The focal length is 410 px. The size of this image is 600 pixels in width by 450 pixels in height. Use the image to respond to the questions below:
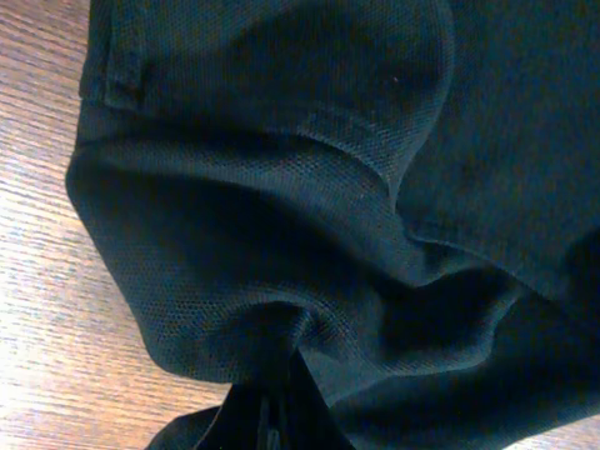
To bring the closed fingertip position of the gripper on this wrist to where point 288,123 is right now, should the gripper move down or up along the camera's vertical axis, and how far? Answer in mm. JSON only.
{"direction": "up", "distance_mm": 61}

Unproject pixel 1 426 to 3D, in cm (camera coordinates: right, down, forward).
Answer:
(-10.3, 7.0, 13.3)

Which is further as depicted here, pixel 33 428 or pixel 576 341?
pixel 576 341

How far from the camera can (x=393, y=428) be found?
0.158m

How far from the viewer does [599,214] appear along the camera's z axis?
14.9cm

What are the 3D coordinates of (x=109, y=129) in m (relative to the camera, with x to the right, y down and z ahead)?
(-0.052, -0.026, 0.107)

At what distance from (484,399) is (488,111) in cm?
11.0

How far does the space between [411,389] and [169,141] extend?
0.406 feet

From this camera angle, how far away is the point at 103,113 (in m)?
0.106

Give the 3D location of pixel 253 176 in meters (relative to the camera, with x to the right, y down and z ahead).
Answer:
(-0.013, -0.013, 0.108)

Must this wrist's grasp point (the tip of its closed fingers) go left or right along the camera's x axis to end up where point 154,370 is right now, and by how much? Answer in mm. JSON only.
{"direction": "left", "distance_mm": 44}

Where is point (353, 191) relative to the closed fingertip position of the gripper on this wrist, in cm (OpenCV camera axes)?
(2.0, -4.3, 1.7)

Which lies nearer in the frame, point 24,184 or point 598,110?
point 24,184

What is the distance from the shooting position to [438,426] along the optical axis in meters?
0.160

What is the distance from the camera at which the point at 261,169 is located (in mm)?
107

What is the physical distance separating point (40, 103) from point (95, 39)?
0.074 ft

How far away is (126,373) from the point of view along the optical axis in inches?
5.26

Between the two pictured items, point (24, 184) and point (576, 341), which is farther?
point (576, 341)

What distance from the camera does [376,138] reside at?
112 millimetres

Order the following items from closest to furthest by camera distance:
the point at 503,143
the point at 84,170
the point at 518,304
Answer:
1. the point at 84,170
2. the point at 503,143
3. the point at 518,304

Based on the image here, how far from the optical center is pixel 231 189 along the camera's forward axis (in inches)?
4.34

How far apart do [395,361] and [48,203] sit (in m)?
0.118

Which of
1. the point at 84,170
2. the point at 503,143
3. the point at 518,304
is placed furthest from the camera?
the point at 518,304

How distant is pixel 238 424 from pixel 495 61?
0.118 meters

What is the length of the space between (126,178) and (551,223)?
0.462ft

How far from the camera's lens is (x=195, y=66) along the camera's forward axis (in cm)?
10.7

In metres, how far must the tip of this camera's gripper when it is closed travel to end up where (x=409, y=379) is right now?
0.078
